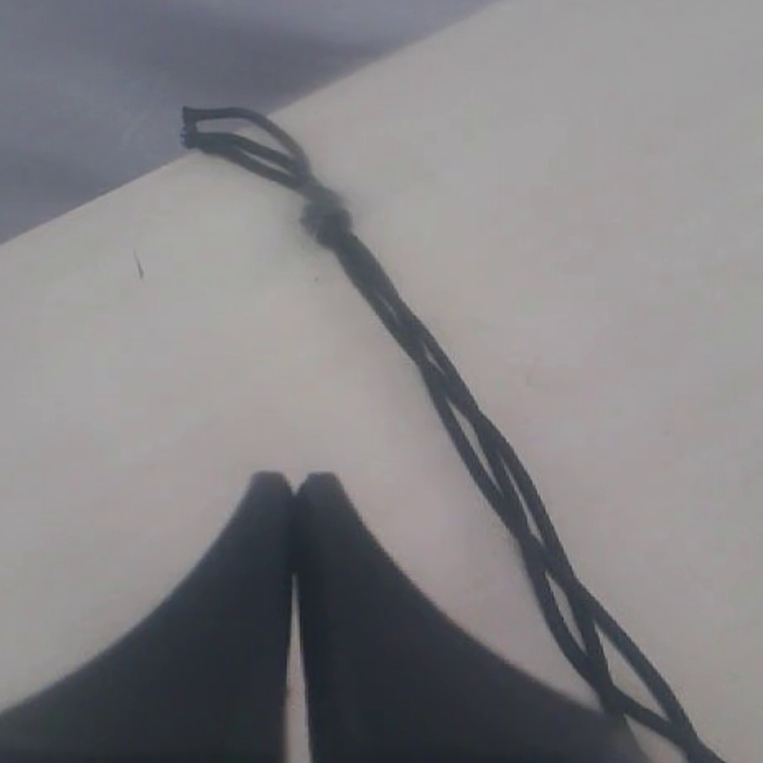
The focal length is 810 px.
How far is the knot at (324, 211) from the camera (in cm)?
53.4
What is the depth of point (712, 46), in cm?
57.1
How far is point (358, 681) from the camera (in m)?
0.062
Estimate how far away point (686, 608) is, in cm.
35.2
